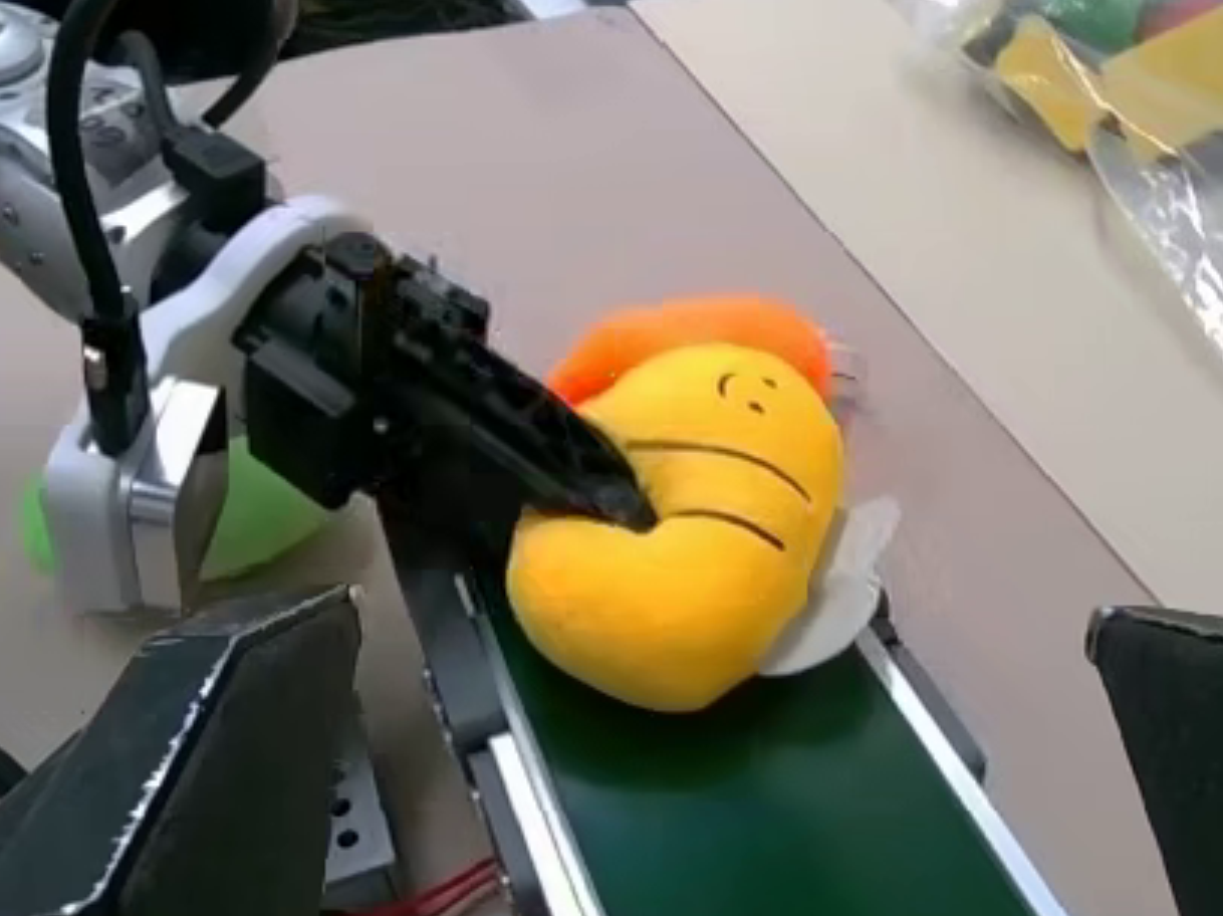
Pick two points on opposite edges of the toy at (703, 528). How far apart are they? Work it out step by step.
Real size: about 8.8 cm
Edges: (531, 641), (839, 441)
Apparent size = sqrt((839 - 531)^2 + (641 - 441)^2) = 367 px
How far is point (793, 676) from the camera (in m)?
0.283
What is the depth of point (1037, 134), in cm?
59.5
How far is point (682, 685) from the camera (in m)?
0.260
